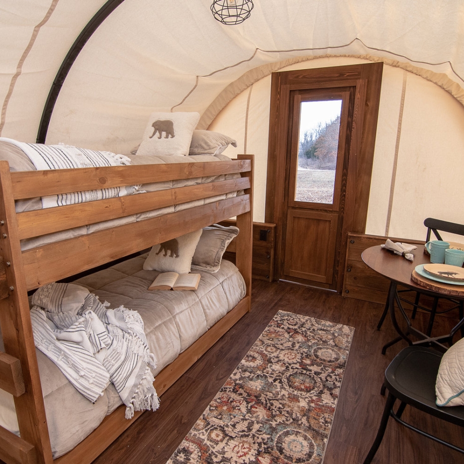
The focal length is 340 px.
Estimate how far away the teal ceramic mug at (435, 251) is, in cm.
207.8
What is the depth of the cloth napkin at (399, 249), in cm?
228.7
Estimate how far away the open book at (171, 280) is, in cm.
244.3
